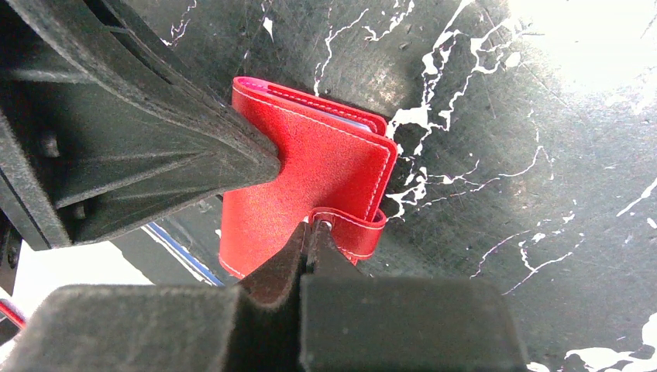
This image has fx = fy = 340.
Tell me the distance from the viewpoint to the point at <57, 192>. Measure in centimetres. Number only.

9.3

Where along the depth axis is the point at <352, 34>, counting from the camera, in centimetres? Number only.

13.3

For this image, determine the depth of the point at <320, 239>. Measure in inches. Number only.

4.6

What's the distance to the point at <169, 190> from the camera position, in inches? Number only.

4.9

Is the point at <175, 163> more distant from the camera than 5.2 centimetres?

yes

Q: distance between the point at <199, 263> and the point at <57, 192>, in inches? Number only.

6.0

